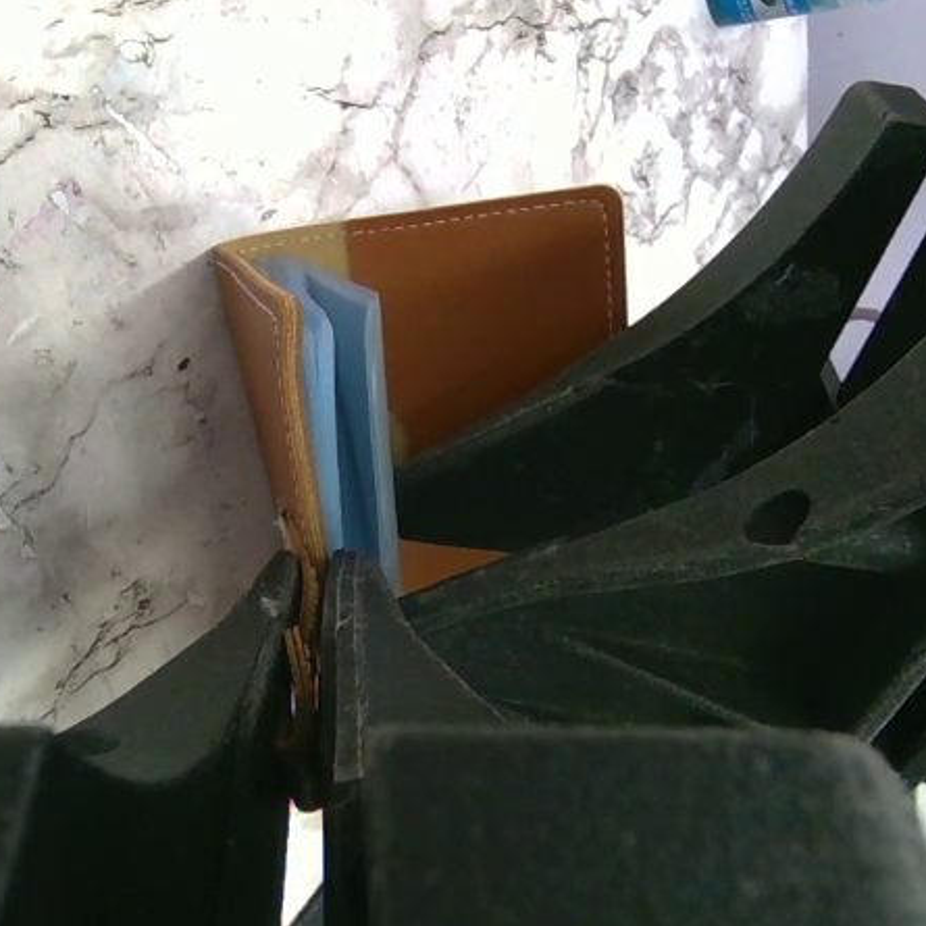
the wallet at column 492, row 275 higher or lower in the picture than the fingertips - Higher.
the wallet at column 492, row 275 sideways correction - 35 mm to the right.
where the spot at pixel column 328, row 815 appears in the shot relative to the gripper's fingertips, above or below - Below.
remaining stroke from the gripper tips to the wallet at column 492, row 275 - 68 mm.
